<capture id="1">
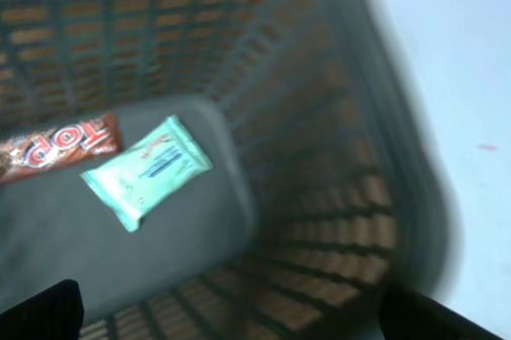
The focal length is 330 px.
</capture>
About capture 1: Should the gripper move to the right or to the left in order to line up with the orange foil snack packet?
left
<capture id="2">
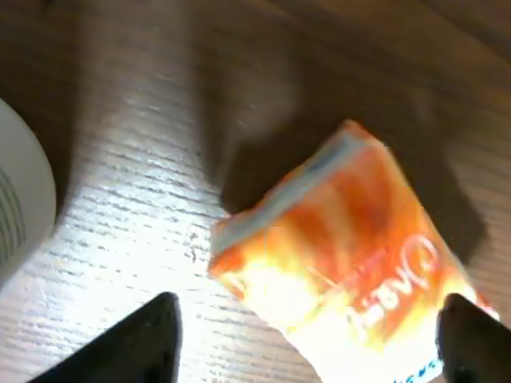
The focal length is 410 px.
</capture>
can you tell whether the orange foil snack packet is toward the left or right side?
right
